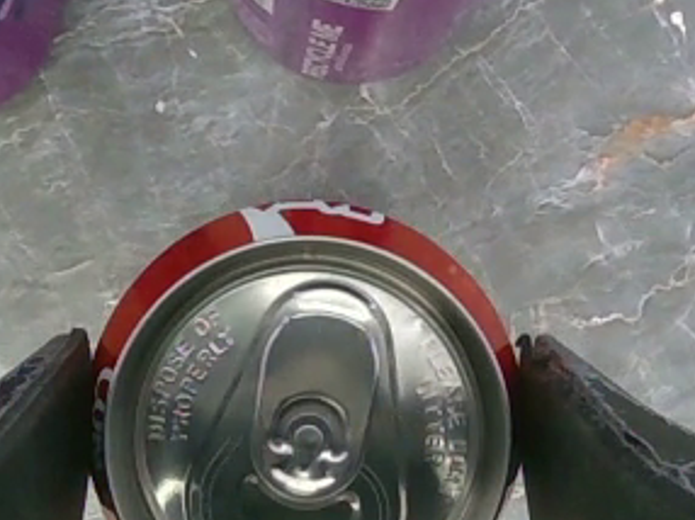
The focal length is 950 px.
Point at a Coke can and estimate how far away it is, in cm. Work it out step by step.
Position in the image: (307, 467)
Edges: (95, 422), (509, 422)
Apparent size = 509 - 95 = 414 px
Physical size ≈ 5.5 cm
Distance from the camera = focal length * physical size / apparent size = 950 * 5.5 / 414 = 12.6 cm
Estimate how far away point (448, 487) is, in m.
0.126
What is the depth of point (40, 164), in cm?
23.6
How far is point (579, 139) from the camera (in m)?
0.246
